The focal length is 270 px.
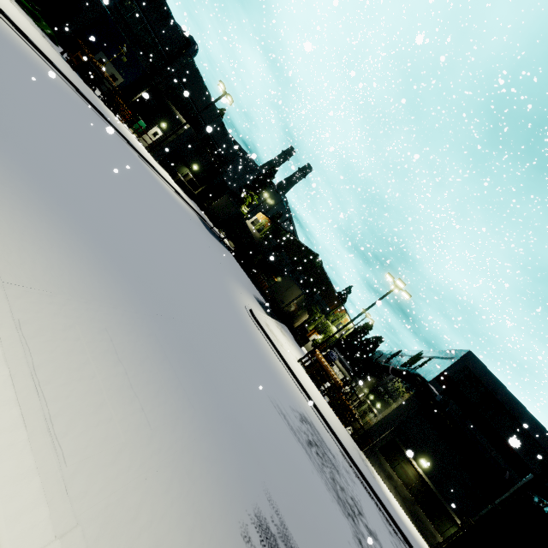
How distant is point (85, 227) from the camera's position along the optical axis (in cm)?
651

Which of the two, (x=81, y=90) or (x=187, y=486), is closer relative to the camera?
(x=187, y=486)

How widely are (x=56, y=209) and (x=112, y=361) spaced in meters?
3.88

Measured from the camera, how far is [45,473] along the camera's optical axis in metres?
2.54

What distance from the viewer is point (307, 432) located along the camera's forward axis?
11.6m

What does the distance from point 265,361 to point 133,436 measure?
9835mm

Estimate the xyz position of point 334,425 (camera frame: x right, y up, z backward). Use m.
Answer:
(3.66, -9.21, -16.61)

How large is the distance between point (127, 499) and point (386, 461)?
73.7 ft

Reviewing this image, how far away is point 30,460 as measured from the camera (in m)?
2.31

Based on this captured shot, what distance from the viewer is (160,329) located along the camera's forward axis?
6.41 meters

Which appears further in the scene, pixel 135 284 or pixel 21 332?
pixel 135 284

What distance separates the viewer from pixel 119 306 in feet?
18.2

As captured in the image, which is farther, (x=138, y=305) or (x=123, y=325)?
(x=138, y=305)

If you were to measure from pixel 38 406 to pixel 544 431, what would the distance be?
2735 cm

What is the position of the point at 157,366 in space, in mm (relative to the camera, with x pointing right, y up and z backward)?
(-2271, -1789, -5324)

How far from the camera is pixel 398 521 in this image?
47.1ft

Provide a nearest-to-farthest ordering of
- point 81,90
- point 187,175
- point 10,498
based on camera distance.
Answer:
point 10,498 < point 81,90 < point 187,175

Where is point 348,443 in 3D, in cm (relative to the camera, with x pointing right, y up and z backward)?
(462, -1049, -1691)

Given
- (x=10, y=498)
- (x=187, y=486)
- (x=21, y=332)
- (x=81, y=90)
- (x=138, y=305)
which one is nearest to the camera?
(x=10, y=498)

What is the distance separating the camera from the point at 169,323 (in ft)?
23.2

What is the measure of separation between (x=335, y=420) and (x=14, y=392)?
19019 millimetres

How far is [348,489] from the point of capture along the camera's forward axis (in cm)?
1122

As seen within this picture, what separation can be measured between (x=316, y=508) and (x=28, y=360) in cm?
784
